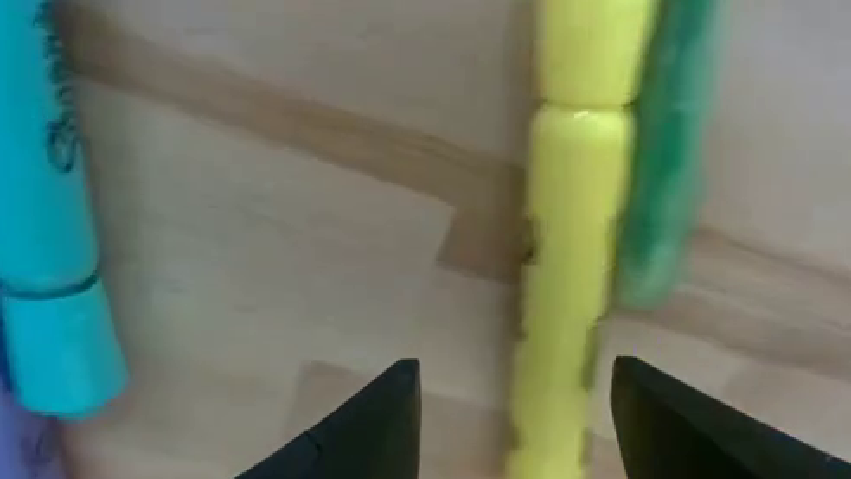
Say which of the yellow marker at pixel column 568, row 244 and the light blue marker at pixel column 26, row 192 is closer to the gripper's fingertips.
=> yellow marker
